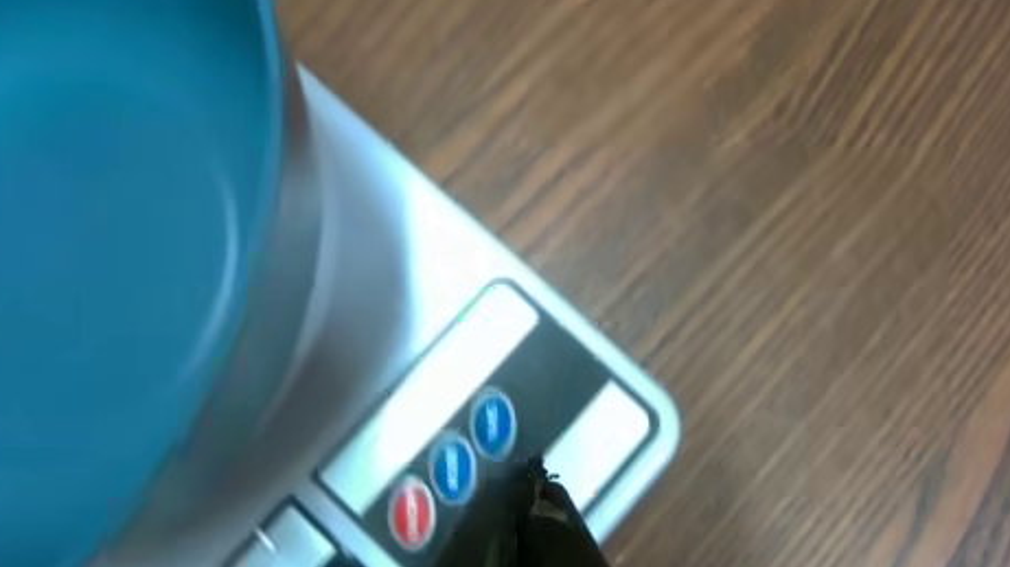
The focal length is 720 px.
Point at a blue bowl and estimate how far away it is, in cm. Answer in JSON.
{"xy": [27, 195], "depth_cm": 17.3}
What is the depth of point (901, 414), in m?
0.186
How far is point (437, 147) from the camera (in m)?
0.213
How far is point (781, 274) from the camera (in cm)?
19.7
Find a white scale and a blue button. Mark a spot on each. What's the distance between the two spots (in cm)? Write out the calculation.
White scale: at (551, 360), depth ≈ 17.6 cm
Blue button: at (496, 423), depth ≈ 17.3 cm
Gap across the image ≈ 2.0 cm
Depth gap = 17.6 - 17.3 = 0.3 cm
Distance = √(gap across the image² + depth gap²) = √(2.0² + 0.3²) = 2.0 cm
